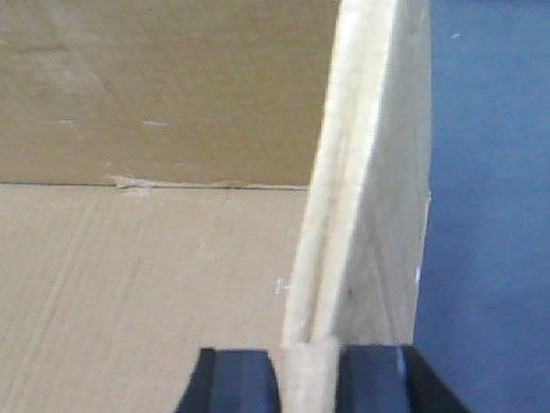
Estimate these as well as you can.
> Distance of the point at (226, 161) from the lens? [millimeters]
340 millimeters
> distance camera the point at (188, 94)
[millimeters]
300 millimeters
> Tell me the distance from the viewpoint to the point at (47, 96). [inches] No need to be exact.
13 inches
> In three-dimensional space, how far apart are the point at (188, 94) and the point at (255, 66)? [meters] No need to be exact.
0.04 meters
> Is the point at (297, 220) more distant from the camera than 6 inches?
Yes
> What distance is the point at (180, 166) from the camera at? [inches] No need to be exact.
14 inches
